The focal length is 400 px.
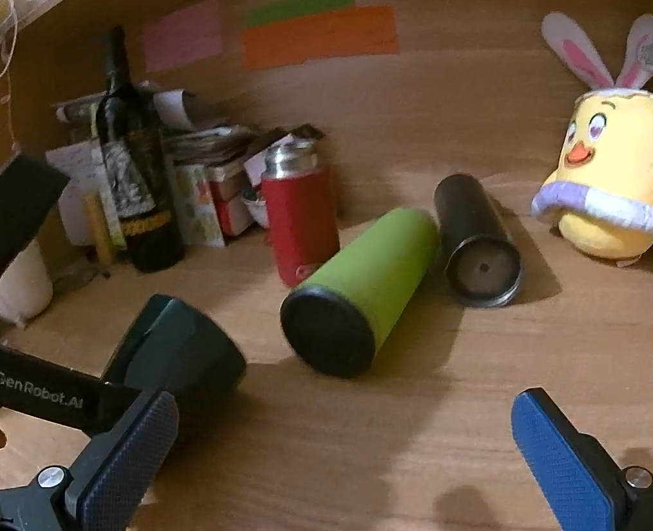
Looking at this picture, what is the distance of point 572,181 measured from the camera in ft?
1.062

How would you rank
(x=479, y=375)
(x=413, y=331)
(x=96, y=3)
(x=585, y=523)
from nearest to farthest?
(x=585, y=523)
(x=479, y=375)
(x=413, y=331)
(x=96, y=3)

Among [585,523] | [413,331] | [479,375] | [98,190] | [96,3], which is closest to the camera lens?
[585,523]

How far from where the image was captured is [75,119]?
1.487 ft

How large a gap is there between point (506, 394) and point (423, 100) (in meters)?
0.370

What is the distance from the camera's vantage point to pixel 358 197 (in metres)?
0.540

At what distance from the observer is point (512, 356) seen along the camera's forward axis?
0.247 m

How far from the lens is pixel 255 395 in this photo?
248mm

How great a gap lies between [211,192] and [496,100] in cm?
36.7

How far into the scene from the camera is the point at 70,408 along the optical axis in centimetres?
11.7

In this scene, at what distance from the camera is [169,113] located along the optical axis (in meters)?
0.433

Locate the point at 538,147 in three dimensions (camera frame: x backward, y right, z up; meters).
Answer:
(-0.431, 0.262, 0.150)

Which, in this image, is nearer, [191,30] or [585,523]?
[585,523]

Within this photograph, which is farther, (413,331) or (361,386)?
(413,331)

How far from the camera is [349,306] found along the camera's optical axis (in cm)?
22.7

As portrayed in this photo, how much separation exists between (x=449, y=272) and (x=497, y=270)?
4.0cm

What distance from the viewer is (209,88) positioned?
0.534 meters

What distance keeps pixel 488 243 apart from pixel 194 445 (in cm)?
24.9

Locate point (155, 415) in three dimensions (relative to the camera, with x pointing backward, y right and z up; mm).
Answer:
(-95, -47, -40)

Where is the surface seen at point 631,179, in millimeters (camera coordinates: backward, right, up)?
(-269, 267, 80)

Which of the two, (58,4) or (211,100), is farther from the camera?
(211,100)

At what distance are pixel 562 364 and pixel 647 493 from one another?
20.2 centimetres

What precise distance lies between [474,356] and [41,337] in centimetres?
41.9
